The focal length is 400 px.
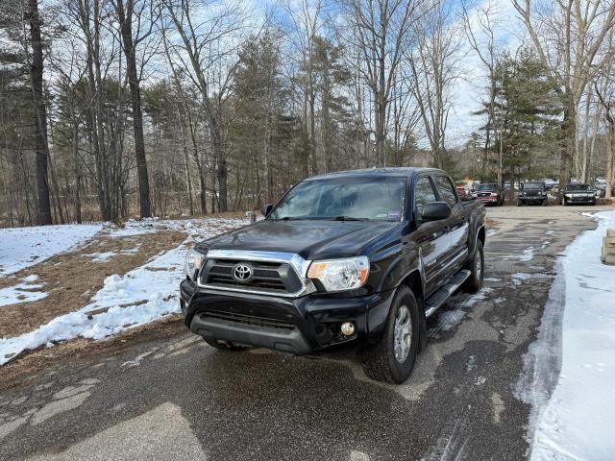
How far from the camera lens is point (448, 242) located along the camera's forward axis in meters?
4.61

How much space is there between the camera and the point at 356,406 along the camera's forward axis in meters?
2.93

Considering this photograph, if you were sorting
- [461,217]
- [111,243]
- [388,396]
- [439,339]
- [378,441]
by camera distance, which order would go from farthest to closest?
[111,243]
[461,217]
[439,339]
[388,396]
[378,441]

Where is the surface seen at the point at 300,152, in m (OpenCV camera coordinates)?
(-0.58, -6.26, 32.31)

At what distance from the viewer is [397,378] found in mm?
3119

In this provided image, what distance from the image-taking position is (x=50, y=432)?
9.07 feet

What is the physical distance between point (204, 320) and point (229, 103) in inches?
909

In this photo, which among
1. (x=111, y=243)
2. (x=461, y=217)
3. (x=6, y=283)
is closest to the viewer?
(x=461, y=217)

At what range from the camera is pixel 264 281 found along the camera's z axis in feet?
9.48

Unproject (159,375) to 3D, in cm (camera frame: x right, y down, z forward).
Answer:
(-130, 127, 355)

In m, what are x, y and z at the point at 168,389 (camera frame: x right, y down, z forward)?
(-1.13, 1.30, 3.29)

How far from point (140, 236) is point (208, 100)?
417 inches

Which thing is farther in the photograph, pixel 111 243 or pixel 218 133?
pixel 218 133

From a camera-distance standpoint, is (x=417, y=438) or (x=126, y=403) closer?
(x=417, y=438)

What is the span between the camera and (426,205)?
3.76 m

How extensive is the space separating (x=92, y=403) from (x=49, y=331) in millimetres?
1753

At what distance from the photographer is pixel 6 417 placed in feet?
9.84

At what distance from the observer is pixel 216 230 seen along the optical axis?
12914mm

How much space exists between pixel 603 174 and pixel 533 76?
5242 cm

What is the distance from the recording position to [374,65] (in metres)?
18.6

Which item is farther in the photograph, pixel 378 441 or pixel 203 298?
pixel 203 298

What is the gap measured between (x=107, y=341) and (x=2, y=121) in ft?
62.4

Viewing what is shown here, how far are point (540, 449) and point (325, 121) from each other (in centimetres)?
2818
